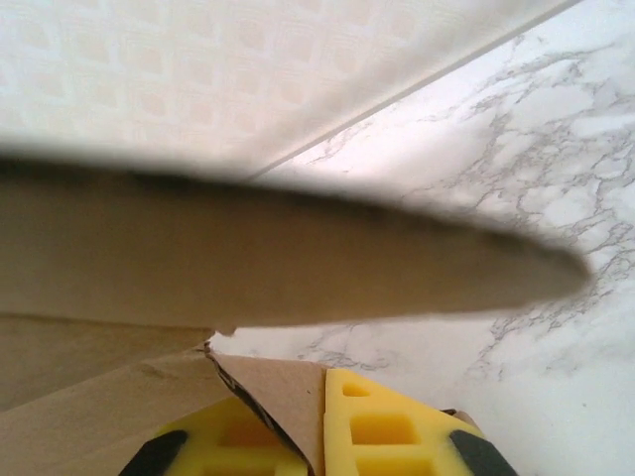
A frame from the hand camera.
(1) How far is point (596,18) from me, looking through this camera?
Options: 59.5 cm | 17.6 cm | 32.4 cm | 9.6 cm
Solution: 32.4 cm
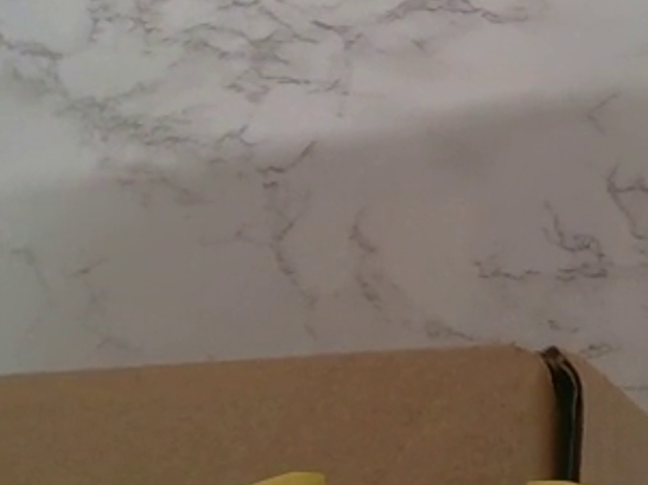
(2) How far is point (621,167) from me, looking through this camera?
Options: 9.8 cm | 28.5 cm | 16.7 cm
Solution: 28.5 cm
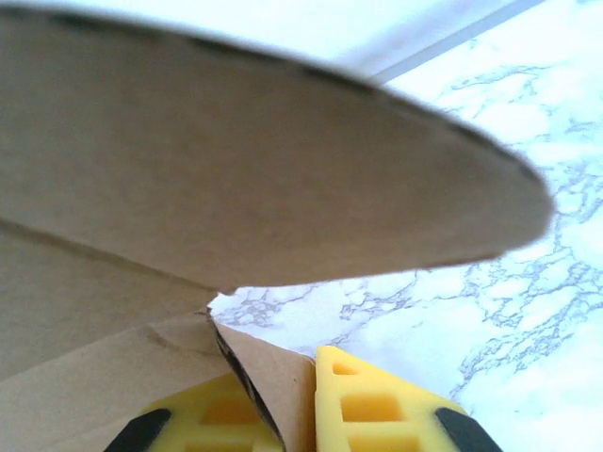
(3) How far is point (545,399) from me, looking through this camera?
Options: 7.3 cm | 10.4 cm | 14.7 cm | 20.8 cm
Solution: 20.8 cm
